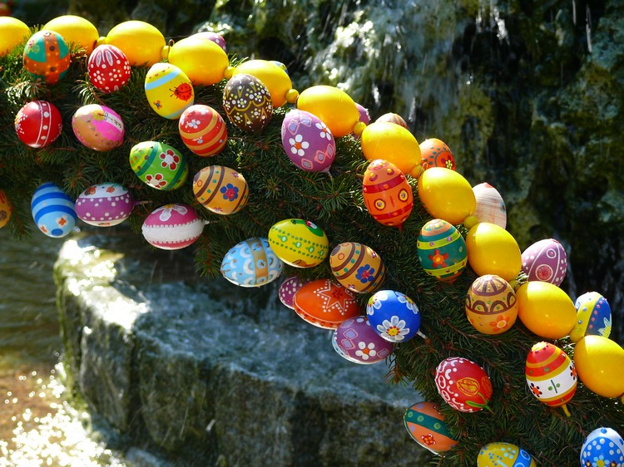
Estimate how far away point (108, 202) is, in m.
2.510
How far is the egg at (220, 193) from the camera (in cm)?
247.0
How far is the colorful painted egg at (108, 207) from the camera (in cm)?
253.0
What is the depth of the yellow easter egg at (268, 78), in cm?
256.0
